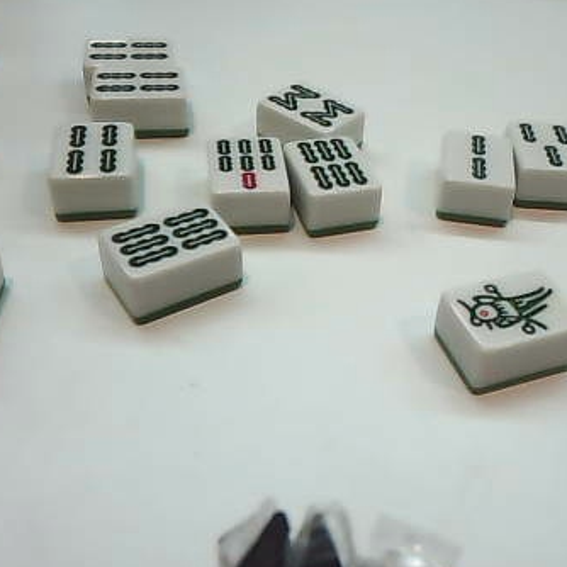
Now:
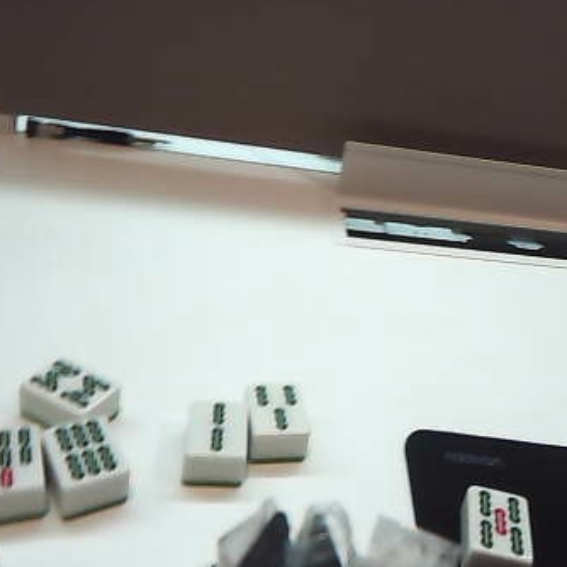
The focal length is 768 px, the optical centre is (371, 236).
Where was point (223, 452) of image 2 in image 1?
[487, 181]
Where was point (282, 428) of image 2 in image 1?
[556, 165]
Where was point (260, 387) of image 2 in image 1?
[525, 125]
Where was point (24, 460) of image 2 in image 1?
[267, 167]
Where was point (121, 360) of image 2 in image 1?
[360, 100]
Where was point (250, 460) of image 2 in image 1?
[516, 201]
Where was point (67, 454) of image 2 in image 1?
[312, 165]
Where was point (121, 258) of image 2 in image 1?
[352, 12]
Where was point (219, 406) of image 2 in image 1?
[478, 138]
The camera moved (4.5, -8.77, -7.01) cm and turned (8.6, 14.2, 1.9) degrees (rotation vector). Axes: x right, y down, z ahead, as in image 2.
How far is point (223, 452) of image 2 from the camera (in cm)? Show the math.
In image 1: (487, 181)
Lens distortion: small
Without the rotation = (487, 181) rotated by (-8.6, -14.2, -1.9) degrees = (295, 296)
Disparity in y = 296 - 452 = -156 px
Pixels from centre = 296 - 236 = 60 px
Depth = (focal length * move down - pixels from centre * move ahead) / disparity = (768 * (-8.77) - 60 * (-7.01)) / (-156) = (-6735.36 - (-420.6)) / (-156) = -6314.76 / (-156) = 40.5 cm
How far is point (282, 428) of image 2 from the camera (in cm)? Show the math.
In image 1: (556, 165)
Lens distortion: small
Without the rotation = (556, 165) rotated by (-8.6, -14.2, -1.9) degrees = (361, 279)
Disparity in y = 279 - 428 = -149 px
Pixels from centre = 279 - 236 = 43 px
Depth = (focal length * move down - pixels from centre * move ahead) / disparity = (768 * (-8.77) - 43 * (-7.01)) / (-149) = (-6735.36 - (-301.43)) / (-149) = -6433.93 / (-149) = 43.2 cm
